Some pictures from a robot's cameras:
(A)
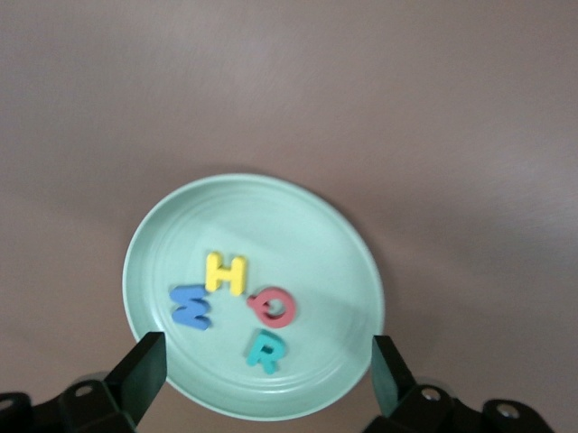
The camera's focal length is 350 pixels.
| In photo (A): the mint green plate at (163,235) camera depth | 27.7 centimeters |
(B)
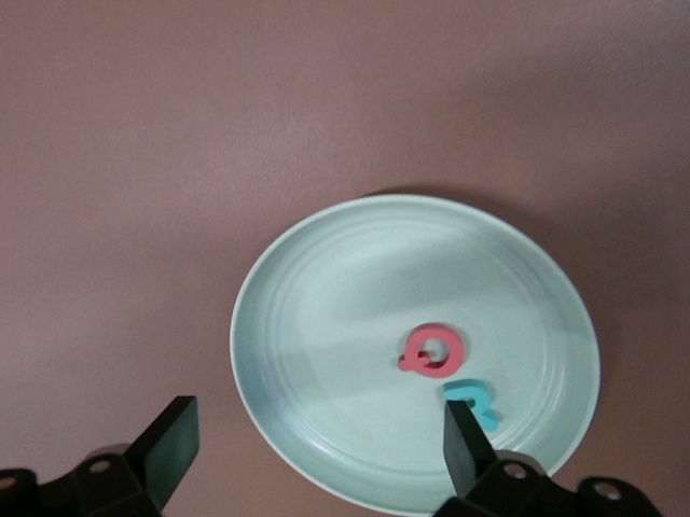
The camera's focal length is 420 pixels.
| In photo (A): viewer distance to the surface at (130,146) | 27.4 centimeters |
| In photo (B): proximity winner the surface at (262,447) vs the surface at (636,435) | The surface at (636,435) |
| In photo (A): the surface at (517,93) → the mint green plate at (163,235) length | 27.1 centimeters |
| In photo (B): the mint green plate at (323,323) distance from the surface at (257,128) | 12.0 centimeters |
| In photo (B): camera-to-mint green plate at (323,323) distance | 25.6 centimeters |
